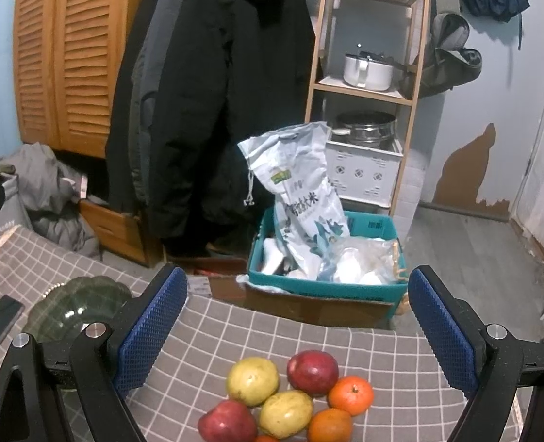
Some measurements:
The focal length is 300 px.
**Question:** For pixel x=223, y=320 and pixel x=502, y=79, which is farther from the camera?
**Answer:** It's pixel x=502, y=79.

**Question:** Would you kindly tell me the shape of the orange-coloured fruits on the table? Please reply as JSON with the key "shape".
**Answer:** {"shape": "round"}

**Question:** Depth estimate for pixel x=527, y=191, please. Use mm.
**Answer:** 1314 mm, roughly.

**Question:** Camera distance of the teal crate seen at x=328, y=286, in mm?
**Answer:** It's roughly 609 mm from the lens.

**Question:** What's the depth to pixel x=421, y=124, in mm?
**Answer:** Maybe 980 mm.

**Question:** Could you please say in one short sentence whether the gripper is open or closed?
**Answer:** The gripper is open.

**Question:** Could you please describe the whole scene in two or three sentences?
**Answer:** A gripper with two dark, blue-padded fingers is held over a table with a grey checked covering, where several red, yellow and orange fruits sit together near a dark green bowl. Behind the table are a teal bin holding plastic bags, some dark hanging clothes and a shelf with pots on it. A wooden louvred cabinet stands at the left, and the wall on the right has a brown patch.

